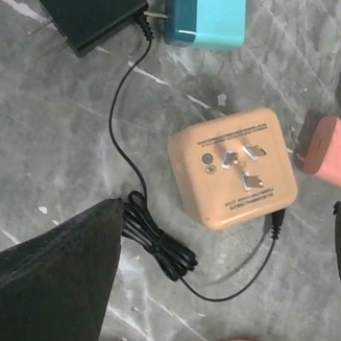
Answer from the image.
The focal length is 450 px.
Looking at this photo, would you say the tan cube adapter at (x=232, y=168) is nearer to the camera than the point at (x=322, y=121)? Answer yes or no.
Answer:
yes
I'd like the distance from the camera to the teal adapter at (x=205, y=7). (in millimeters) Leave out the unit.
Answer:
259
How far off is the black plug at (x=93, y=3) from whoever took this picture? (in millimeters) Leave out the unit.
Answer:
253
